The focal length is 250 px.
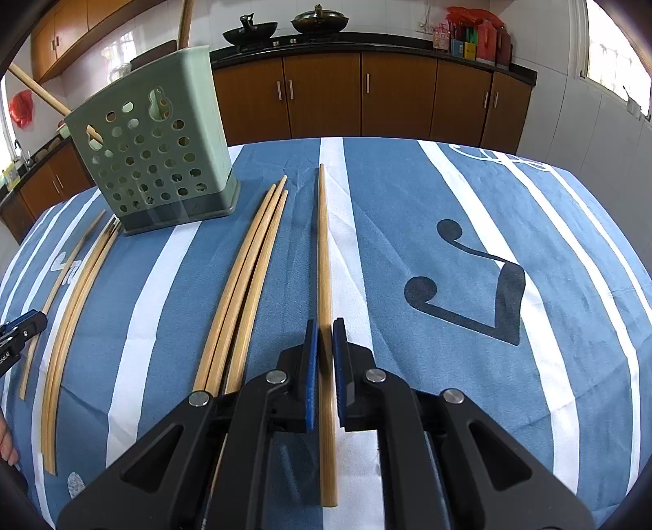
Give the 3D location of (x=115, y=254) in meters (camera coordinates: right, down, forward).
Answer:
(-0.205, -0.010, 0.181)

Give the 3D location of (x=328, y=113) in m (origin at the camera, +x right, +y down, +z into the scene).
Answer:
(0.013, -0.785, 1.139)

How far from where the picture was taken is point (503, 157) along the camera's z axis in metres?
0.29

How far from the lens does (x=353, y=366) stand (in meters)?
0.08

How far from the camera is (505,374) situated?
105mm

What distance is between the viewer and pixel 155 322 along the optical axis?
136 mm

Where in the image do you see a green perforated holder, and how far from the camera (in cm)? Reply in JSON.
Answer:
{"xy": [154, 150], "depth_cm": 14.4}

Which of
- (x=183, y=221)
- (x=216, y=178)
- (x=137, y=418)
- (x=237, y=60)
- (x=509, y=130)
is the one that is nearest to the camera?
(x=137, y=418)

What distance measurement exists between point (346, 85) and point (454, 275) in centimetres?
125.2

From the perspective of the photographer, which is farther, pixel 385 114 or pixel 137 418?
pixel 385 114

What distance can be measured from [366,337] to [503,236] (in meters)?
0.15

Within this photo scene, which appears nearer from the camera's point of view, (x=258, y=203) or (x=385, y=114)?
(x=258, y=203)

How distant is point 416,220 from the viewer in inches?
7.46

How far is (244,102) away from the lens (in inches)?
40.71

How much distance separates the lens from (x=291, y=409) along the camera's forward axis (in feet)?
0.21

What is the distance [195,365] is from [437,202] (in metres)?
0.22

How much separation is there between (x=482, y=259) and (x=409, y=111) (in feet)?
4.34

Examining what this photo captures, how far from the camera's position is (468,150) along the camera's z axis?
292mm
